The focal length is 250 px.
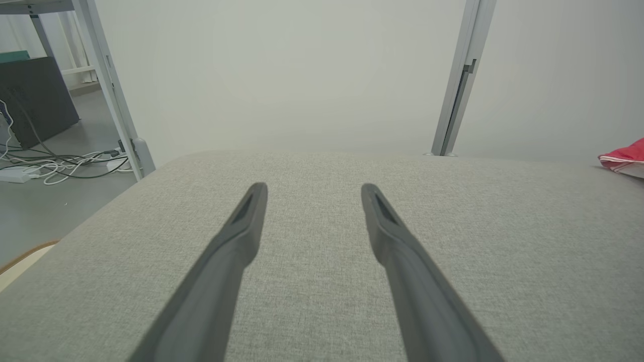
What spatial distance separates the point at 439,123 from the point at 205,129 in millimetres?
729

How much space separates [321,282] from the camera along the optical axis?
210 millimetres

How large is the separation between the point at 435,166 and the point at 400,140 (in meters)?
0.36

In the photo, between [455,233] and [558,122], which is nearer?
[455,233]

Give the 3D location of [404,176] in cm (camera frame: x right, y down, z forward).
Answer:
(12.3, 0.5, 36.8)

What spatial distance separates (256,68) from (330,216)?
1.853ft

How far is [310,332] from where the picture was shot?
0.18 metres

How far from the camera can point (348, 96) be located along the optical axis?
2.274ft

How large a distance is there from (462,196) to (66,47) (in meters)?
3.63

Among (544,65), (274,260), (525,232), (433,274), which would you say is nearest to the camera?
(433,274)

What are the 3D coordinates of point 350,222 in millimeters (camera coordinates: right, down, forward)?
(33, 55, 273)

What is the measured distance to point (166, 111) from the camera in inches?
31.58

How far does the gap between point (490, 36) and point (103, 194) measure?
1476 millimetres

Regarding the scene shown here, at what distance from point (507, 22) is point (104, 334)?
85.6 cm

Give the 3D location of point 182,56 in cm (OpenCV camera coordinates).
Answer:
(-39.7, -33.5, 70.0)

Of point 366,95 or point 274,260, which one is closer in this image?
point 274,260

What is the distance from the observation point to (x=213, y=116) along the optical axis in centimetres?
78.3

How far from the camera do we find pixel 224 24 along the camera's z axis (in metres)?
0.64

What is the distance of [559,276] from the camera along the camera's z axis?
208 millimetres

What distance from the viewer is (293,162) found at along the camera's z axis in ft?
1.37

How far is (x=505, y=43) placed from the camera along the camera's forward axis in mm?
584

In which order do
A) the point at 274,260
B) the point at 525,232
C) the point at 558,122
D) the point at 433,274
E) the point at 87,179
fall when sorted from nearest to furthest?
the point at 433,274, the point at 274,260, the point at 525,232, the point at 558,122, the point at 87,179

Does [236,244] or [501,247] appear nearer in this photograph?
[236,244]
